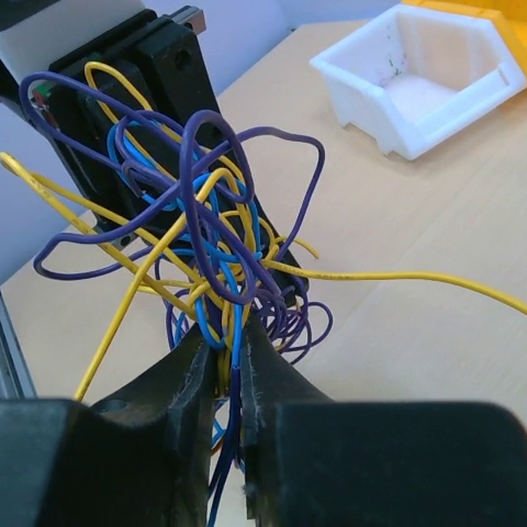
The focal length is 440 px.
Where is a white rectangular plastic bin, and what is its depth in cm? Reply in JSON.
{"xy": [419, 71], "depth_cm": 50.4}
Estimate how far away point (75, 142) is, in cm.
16.1
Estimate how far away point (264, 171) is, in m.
0.532
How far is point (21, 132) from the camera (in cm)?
65.9
